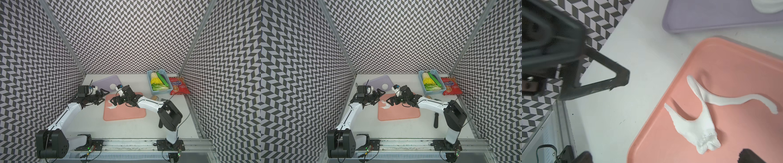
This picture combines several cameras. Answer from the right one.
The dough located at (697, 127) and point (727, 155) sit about 0.047 m from each other.
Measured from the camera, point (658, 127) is 0.267 m away.
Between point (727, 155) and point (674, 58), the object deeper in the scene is point (674, 58).
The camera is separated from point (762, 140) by 0.180 m.
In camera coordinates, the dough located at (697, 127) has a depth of 0.223 m.
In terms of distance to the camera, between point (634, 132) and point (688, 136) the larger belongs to point (634, 132).
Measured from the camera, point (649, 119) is 0.274 m away.
